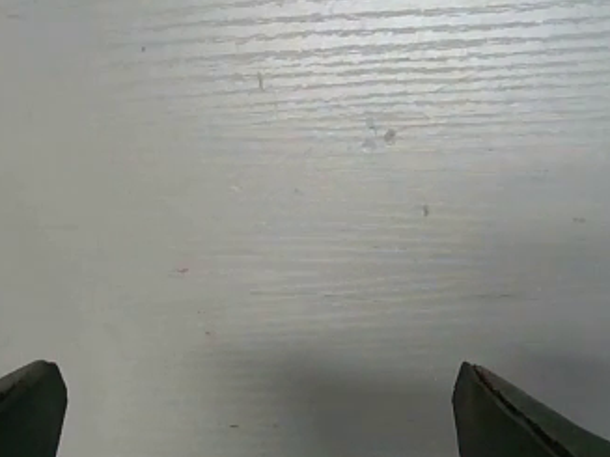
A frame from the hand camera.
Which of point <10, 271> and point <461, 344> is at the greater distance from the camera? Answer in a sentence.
I think point <10, 271>.

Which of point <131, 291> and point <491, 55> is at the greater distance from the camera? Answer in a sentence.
I think point <131, 291>.

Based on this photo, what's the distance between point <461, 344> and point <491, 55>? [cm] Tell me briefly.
8.0 cm

